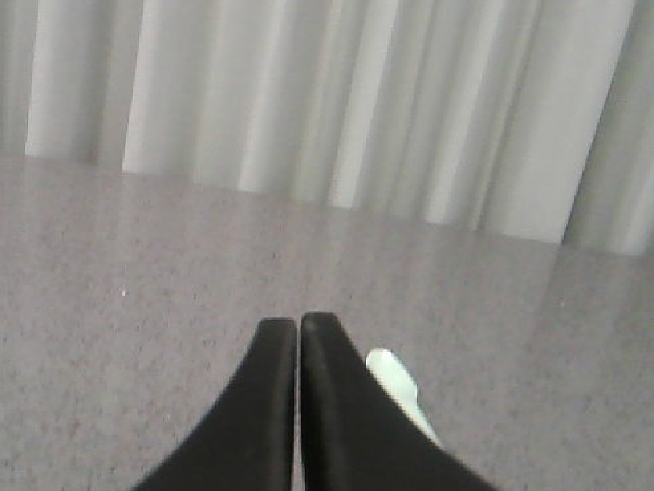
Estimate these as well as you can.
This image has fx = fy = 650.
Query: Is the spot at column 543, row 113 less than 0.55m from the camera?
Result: no
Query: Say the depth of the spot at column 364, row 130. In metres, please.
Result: The camera is 0.791m from the spot at column 364, row 130.
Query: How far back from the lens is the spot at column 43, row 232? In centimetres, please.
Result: Somewhere near 56.6cm.
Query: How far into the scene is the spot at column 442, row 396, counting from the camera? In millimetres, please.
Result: It's 459mm away.
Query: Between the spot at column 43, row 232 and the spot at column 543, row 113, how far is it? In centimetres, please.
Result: I'd say 59.3cm.
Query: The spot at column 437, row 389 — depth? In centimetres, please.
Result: 46.5cm.
